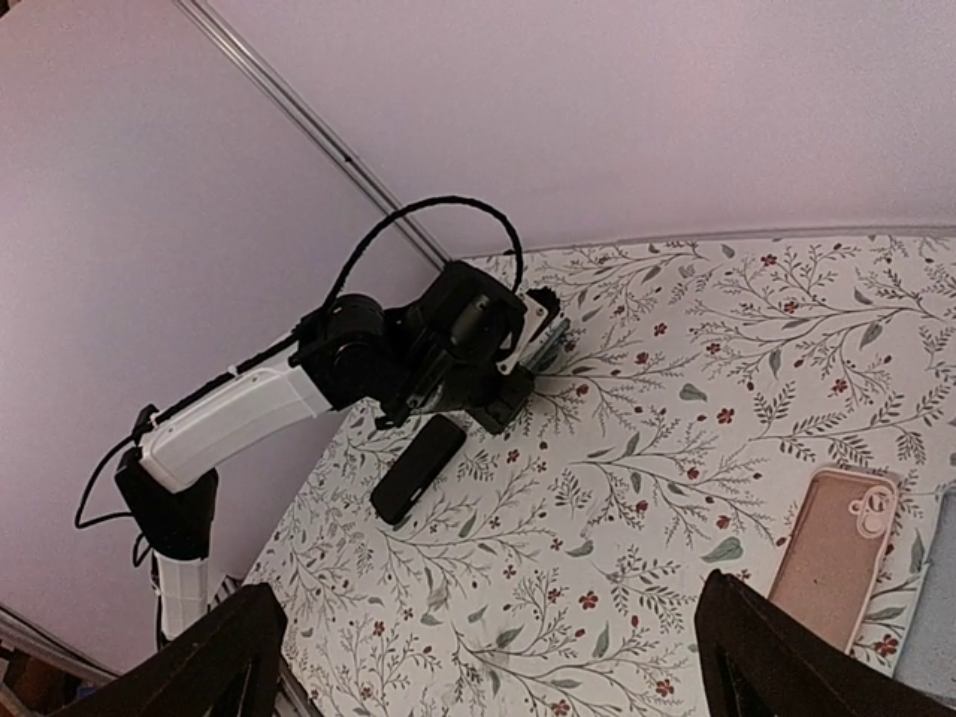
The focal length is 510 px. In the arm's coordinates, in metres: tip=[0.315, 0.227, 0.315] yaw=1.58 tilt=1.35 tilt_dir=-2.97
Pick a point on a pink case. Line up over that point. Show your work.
Pink case: at (834, 553)
Spot straight below the gripper: (752, 704)
Gap right in the picture ≈ 0.087 m
Gap up in the picture ≈ 0.082 m
Picture right, in the arm's axes = (cos(yaw), sin(yaw)) = (cos(1.58), sin(1.58)) = (-0.009, 1.000)
Picture up, in the arm's axes = (-sin(yaw), cos(yaw)) = (-1.000, -0.009)
Move = gap right × picture right + gap up × picture up = 0.087 × (-0.009, 1.000) + 0.082 × (-1.000, -0.009) = (-0.083, 0.086) m
Goal = tip + move = (0.315, 0.227) + (-0.083, 0.086) = (0.232, 0.313) m
Length of the move = √((-0.083)² + 0.086²) = 0.120 m
Already lined up (within 0.02 m)? 0.120 ≥ 0.02, so no
